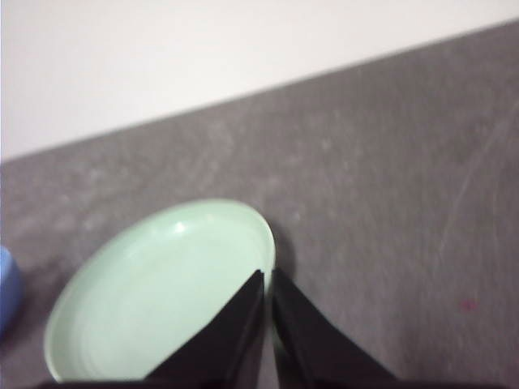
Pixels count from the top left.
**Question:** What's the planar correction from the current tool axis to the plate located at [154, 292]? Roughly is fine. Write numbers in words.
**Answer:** ten centimetres left, thirteen centimetres down

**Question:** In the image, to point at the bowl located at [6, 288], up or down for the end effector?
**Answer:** down

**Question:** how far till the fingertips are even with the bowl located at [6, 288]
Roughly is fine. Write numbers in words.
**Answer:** eighteen centimetres

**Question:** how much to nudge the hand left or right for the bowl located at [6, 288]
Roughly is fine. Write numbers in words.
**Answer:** twenty-four centimetres left

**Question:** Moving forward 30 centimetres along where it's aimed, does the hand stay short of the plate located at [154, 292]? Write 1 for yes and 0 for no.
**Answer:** 0

